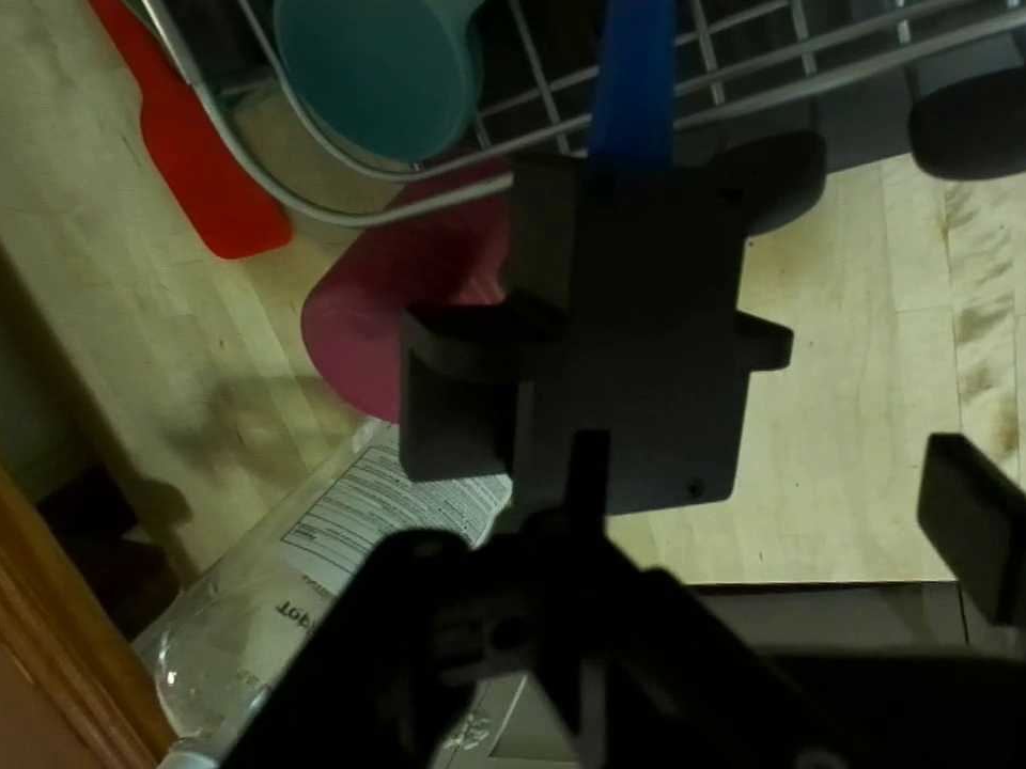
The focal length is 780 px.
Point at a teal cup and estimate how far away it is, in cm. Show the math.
Position in the image: (378, 55)
Endpoints: (289, 81), (481, 81)
Apparent span = 481 - 289 = 192 px
True span ≈ 6.7 cm
Distance = focal length * true span / apparent span = 780 * 6.7 / 192 = 27.2 cm
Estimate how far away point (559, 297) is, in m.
0.179
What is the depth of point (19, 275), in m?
0.471
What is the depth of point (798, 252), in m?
0.342
